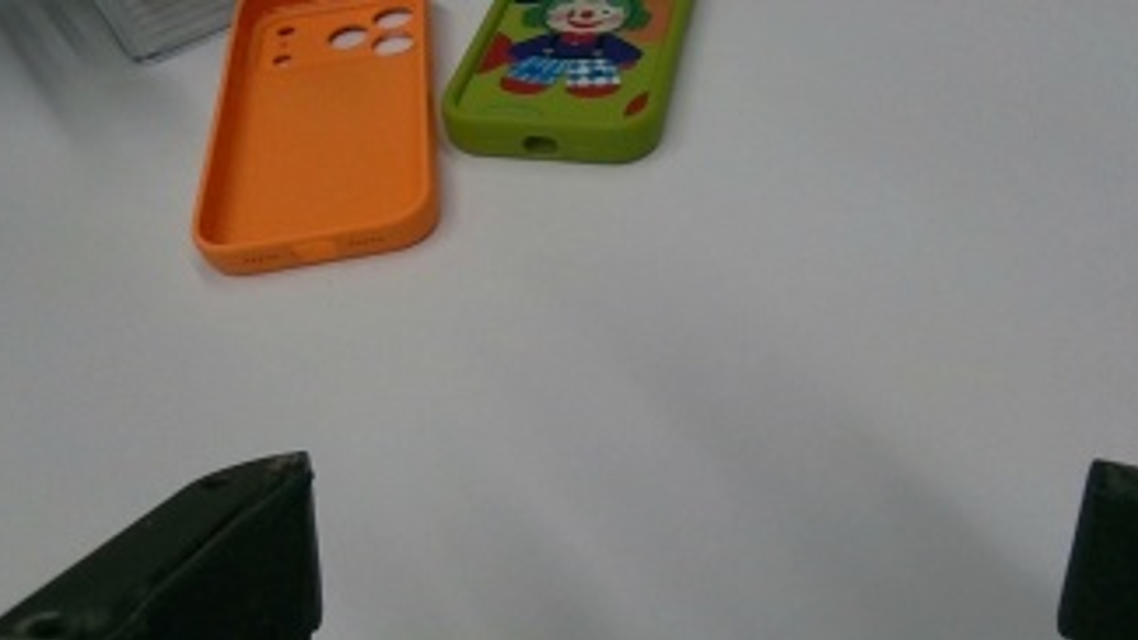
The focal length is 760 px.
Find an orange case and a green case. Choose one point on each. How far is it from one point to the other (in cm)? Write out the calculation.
Orange case: pixel (320, 169), depth ≈ 25.9 cm
Green case: pixel (565, 78), depth ≈ 26.3 cm
Offset across the image ≈ 9.0 cm
Depth offset = 26.3 − 25.9 = 0.4 cm
Straight-line distance = √(offset across the image² + depth offset²) = √(9.0² + 0.4²) = 9.0 cm
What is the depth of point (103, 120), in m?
0.29
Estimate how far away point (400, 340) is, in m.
0.22
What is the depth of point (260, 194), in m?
0.26
